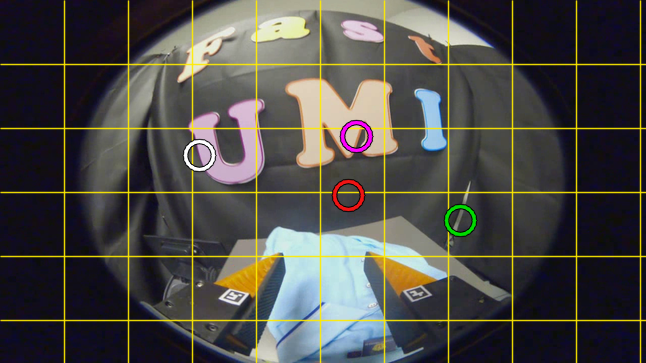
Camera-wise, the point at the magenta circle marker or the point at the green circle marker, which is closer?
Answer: The point at the magenta circle marker
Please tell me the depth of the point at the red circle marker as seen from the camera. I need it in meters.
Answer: 0.545 m
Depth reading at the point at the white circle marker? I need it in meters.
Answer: 0.445 m
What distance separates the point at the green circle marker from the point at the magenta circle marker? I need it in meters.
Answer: 0.837 m
